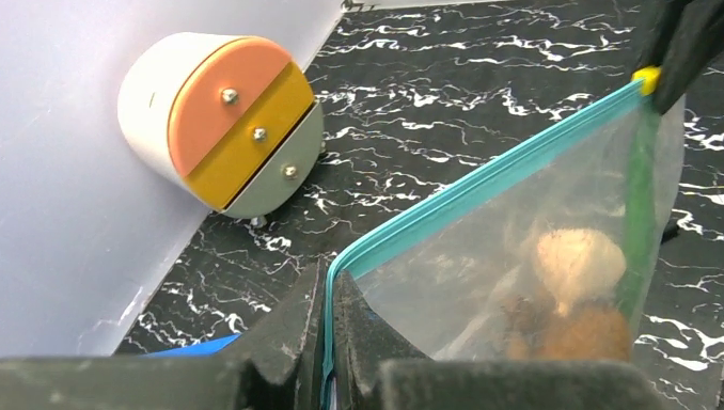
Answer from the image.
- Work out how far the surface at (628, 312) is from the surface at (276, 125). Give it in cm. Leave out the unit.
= 47.5
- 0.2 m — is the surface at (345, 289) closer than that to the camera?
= yep
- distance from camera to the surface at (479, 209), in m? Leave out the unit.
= 0.188
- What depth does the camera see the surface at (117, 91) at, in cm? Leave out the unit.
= 65.6
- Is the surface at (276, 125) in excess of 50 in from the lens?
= nope
